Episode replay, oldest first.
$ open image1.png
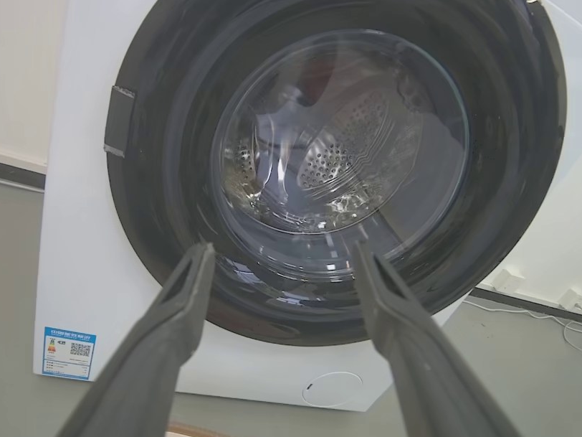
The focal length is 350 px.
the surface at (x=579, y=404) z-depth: 97 cm.
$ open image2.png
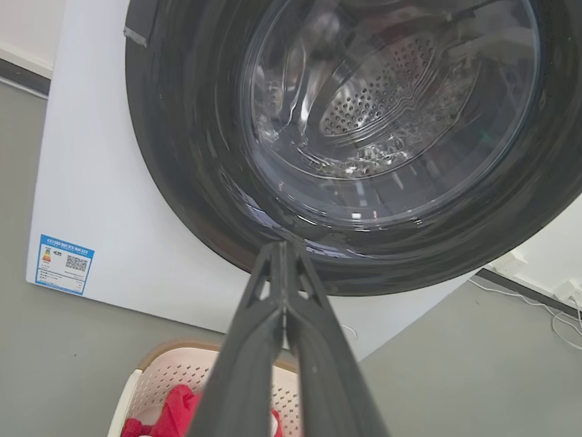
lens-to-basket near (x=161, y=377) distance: 42 cm.
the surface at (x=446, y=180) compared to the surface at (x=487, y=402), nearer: The surface at (x=446, y=180).
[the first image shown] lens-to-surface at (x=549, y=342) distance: 117 cm.
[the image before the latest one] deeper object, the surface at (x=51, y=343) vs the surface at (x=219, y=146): The surface at (x=51, y=343).
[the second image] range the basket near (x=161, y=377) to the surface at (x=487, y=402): 79 cm.
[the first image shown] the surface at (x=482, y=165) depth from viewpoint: 40 cm.
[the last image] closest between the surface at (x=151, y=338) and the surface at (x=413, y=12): The surface at (x=413, y=12).
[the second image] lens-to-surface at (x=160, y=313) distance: 55 cm.
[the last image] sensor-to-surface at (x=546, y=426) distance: 88 cm.
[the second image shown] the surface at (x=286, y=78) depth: 35 cm.
